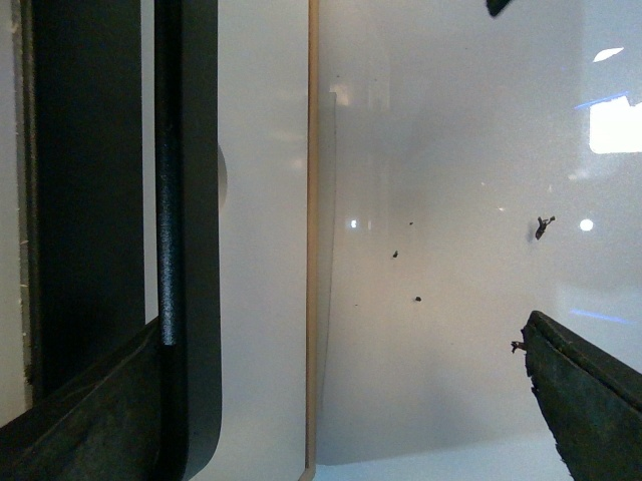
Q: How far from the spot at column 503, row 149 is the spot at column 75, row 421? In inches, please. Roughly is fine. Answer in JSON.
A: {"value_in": 9}
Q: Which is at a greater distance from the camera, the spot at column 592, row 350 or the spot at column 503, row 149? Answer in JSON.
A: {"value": "spot at column 503, row 149"}
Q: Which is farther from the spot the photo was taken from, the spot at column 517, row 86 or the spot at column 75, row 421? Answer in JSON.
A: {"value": "spot at column 517, row 86"}
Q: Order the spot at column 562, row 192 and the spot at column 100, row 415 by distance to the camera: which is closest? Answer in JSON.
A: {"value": "spot at column 100, row 415"}
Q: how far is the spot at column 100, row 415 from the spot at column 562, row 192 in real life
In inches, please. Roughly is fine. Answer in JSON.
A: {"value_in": 9}
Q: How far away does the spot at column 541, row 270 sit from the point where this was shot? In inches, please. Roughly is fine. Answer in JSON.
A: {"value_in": 8}
